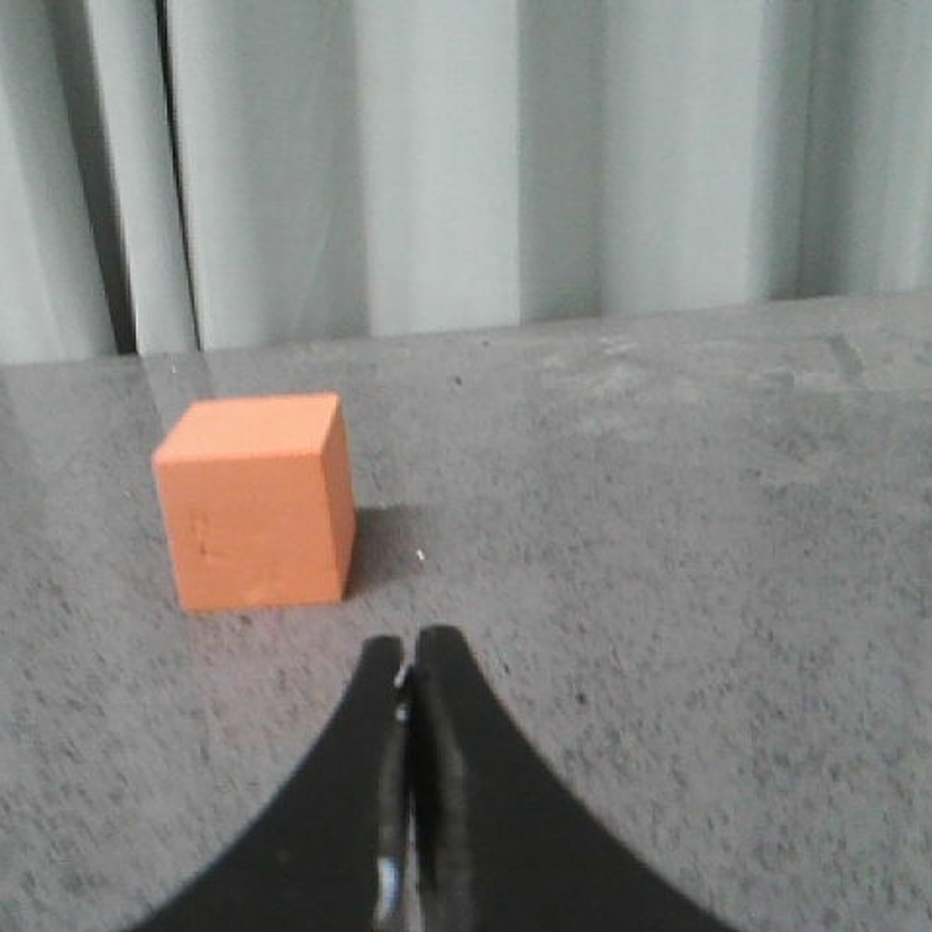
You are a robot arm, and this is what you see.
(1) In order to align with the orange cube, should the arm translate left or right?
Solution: left
